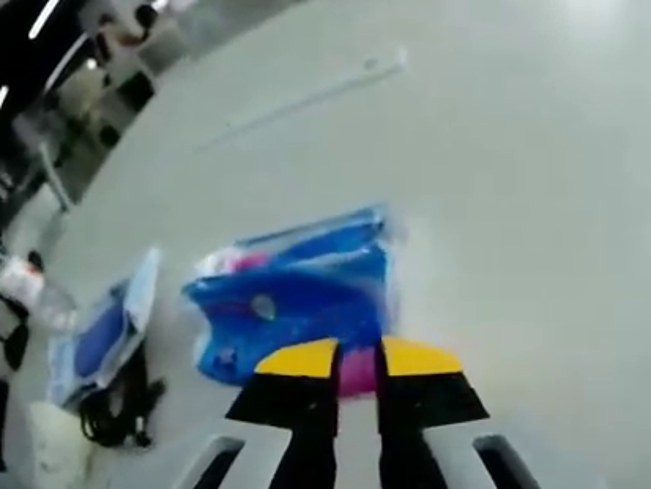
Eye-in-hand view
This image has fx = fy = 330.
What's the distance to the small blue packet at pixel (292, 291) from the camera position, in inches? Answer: Depth: 7.3 in.
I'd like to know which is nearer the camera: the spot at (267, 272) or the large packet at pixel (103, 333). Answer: That's the spot at (267, 272).
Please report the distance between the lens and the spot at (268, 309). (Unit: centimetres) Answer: 19.4 cm.
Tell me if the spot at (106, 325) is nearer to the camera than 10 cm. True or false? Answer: False
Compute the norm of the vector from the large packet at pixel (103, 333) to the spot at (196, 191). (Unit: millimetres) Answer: It comes to 183 mm.
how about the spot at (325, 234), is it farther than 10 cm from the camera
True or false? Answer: True
